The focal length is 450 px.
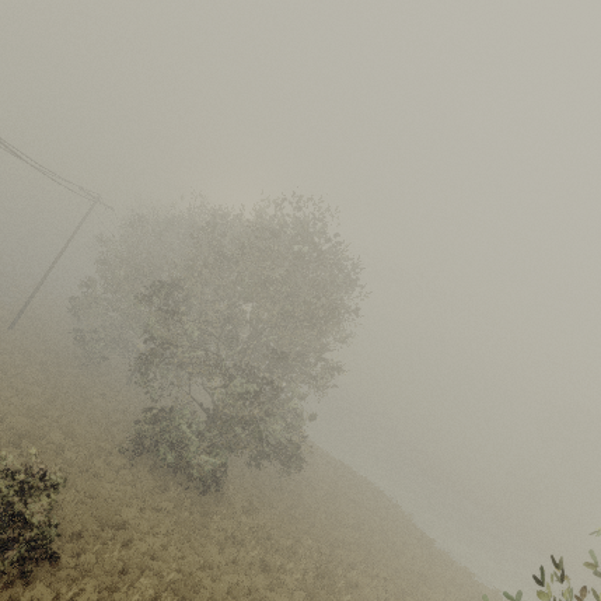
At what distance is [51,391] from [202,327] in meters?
9.65

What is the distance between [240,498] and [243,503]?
1.51 meters

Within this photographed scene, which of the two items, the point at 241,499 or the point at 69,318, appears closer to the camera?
the point at 241,499

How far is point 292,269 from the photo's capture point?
2246 cm

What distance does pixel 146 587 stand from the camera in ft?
39.3

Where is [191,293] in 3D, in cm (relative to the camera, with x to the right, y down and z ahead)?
(-555, -23, 2287)

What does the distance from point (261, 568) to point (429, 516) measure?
89.1 feet

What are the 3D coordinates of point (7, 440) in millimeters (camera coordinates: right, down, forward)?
(-11617, 5631, 17331)

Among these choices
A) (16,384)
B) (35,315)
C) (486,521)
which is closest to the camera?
(16,384)

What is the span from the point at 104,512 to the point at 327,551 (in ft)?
34.4

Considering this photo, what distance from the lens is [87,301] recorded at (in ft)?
105

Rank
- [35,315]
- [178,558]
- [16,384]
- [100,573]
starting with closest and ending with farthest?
[100,573]
[178,558]
[16,384]
[35,315]

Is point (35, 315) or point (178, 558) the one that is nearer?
point (178, 558)

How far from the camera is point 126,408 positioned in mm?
26695

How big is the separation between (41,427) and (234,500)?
930 cm

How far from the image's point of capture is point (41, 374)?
27.3 m

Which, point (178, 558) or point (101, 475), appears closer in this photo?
point (178, 558)

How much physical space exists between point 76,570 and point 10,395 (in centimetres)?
1314

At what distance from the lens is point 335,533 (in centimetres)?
2248

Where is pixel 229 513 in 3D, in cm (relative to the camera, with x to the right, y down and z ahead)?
(-326, 977, 1957)

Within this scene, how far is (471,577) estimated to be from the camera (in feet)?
85.8
